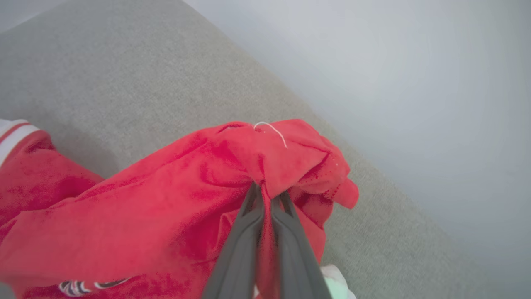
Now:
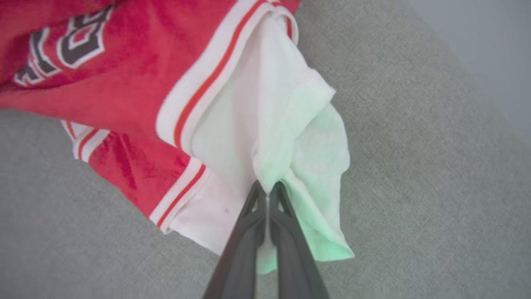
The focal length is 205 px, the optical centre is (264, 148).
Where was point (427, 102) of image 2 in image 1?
[437, 287]
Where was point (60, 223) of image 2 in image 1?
out of view
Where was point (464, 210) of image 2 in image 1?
out of view
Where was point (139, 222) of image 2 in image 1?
out of view
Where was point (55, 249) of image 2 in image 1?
out of view
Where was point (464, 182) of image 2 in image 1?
out of view
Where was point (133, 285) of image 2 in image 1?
out of view
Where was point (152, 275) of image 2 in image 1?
out of view
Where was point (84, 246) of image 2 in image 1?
out of view
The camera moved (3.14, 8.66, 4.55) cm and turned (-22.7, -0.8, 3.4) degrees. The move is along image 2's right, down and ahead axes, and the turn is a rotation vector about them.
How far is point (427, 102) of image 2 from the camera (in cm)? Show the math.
Match in image 1: (437, 287)
Lens distortion: too large to triangulate
Depth by eye ~ 18.5 cm
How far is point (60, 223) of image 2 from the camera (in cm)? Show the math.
Match in image 1: out of view, so can't triangulate
Depth by eye ~ 15.2 cm
